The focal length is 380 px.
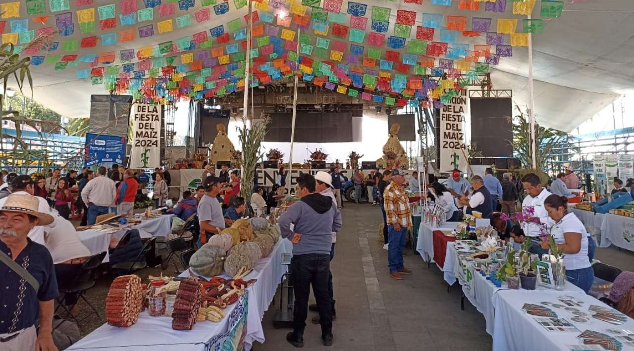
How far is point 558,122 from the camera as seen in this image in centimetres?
1401

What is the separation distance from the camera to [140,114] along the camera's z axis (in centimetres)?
1367

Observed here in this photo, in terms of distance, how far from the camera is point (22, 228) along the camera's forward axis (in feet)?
6.12

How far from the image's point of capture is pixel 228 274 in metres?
3.23

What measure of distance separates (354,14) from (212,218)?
18.6ft

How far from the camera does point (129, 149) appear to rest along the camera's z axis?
17.8 metres

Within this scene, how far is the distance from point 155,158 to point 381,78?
29.5 ft

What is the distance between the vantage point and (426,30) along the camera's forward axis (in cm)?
889

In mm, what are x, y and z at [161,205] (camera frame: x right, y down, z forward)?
(-4630, 905, 11305)

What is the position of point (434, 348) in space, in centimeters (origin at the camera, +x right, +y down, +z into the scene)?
(106, 155, 341)

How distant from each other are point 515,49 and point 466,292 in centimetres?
826

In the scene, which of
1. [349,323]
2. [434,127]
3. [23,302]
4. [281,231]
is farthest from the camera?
[434,127]

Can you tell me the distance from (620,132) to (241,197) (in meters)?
13.4

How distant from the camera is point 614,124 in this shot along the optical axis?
13.4 meters

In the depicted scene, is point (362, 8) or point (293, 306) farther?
point (362, 8)

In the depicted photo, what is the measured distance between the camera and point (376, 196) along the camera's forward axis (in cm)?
1530

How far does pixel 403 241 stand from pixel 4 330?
477cm

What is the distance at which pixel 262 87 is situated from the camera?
20984mm

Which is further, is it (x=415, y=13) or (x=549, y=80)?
(x=549, y=80)

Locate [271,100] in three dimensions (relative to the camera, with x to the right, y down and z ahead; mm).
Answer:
(-2569, -4236, 21328)

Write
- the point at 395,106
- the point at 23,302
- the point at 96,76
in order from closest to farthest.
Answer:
the point at 23,302, the point at 96,76, the point at 395,106

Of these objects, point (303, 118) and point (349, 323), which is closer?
point (349, 323)

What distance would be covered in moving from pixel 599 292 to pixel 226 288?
3161 millimetres
